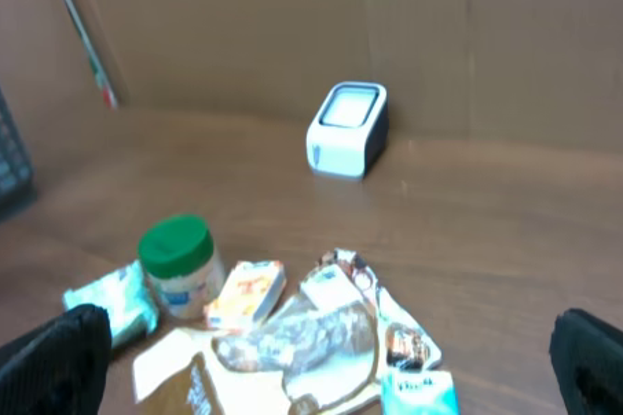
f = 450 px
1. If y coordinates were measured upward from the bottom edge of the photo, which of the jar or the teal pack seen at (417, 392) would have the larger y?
The jar
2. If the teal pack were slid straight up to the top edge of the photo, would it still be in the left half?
No
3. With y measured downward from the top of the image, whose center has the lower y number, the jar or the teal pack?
The jar
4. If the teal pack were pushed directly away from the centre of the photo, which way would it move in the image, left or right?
Right
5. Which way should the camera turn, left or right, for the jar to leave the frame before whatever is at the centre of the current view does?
Right
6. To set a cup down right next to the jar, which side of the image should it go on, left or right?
Left
